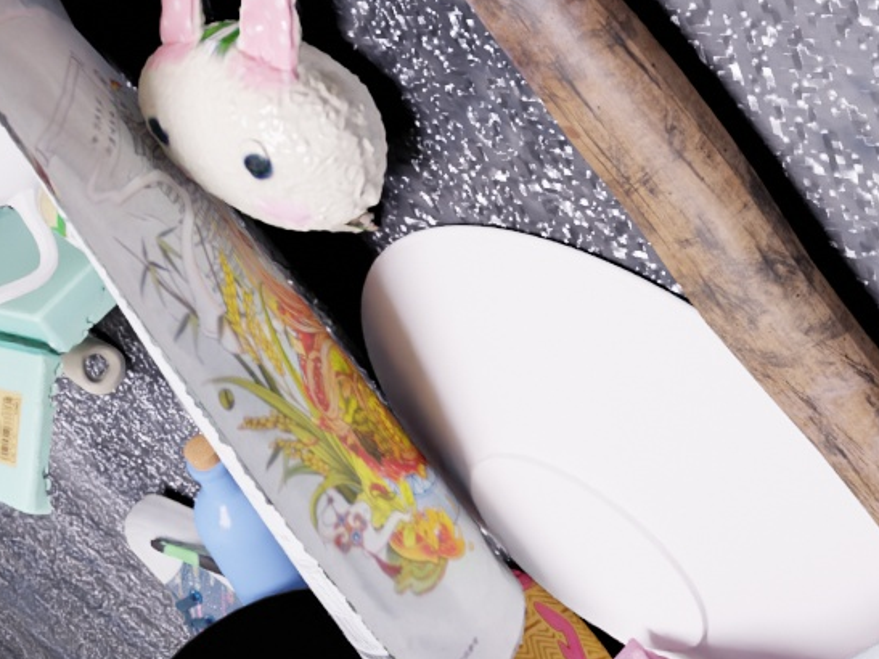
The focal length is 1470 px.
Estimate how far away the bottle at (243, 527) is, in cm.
75.4
